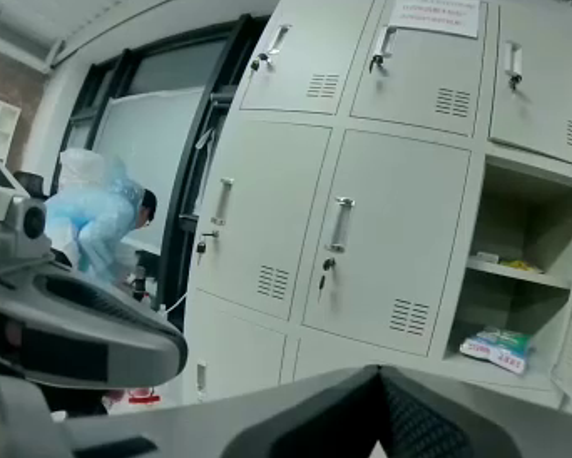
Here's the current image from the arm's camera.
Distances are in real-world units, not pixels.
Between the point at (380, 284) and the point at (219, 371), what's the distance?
46.5 cm
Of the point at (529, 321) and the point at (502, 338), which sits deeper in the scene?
the point at (529, 321)
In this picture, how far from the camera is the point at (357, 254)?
47.6 cm
